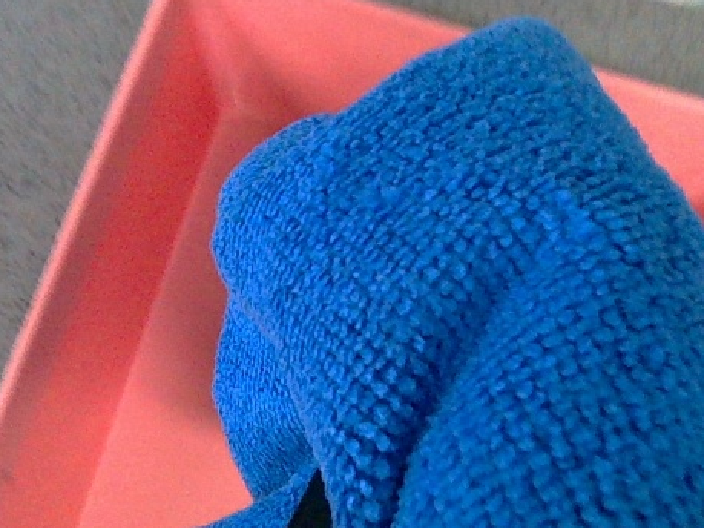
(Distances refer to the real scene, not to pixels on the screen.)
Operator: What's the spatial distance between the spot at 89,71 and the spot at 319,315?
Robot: 313 mm
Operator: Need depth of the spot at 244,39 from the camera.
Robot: 272 mm
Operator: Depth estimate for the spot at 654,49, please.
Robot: 365 mm
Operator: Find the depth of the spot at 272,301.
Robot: 78 mm
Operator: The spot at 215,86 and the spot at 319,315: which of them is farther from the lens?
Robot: The spot at 215,86
